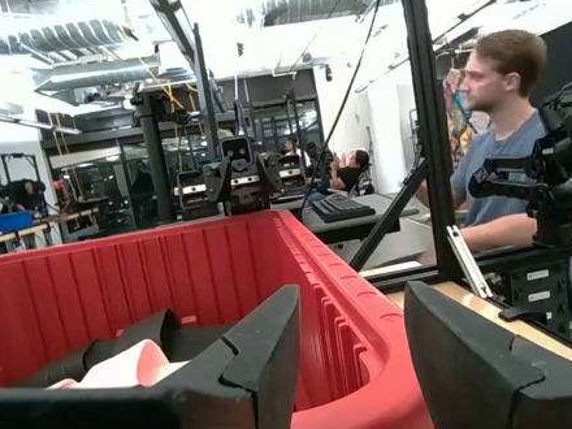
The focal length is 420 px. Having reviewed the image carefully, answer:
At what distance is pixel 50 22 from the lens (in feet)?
13.87

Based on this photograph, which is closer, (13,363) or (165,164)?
(13,363)

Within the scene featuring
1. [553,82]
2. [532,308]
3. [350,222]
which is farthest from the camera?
[553,82]

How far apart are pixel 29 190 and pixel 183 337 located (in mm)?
5598

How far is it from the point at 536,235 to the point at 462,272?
0.755ft

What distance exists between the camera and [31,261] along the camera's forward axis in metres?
0.61

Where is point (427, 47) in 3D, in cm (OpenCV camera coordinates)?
(25.5, -30.1, 74.7)

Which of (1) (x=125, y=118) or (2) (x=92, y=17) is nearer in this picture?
(2) (x=92, y=17)

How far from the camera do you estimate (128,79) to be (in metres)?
5.82

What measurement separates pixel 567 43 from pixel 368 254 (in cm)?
309.8

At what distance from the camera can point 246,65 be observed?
5.71 meters

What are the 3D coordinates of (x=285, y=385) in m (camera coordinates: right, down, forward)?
(0.000, 0.033, 0.081)

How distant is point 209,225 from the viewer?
0.63 meters

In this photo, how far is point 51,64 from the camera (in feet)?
17.31

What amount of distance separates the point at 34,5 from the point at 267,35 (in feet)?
7.85

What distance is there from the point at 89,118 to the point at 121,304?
6290 mm

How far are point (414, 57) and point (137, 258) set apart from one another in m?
0.58

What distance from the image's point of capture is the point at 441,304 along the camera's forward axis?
3.38 inches

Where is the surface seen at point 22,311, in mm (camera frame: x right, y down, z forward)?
(-369, 136, 606)

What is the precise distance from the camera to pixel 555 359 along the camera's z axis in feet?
0.20

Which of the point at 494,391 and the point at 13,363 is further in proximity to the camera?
the point at 13,363

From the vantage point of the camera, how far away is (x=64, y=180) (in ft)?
20.11

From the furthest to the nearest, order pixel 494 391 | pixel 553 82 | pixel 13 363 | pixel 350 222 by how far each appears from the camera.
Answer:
pixel 553 82, pixel 350 222, pixel 13 363, pixel 494 391
